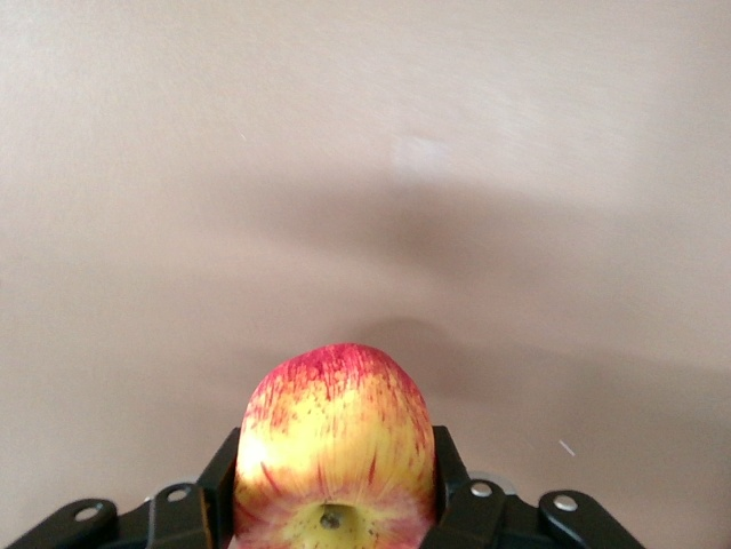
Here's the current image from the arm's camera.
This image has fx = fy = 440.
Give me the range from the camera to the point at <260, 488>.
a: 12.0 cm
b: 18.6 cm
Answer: a
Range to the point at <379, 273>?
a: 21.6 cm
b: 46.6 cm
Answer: a
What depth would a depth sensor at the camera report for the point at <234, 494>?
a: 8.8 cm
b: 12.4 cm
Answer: b
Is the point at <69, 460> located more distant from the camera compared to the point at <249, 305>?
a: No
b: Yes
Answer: b
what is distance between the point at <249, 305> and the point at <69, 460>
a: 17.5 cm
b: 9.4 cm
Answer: a
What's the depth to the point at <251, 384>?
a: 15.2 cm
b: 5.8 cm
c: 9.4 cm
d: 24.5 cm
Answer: d
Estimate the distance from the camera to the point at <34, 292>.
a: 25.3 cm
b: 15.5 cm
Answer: a
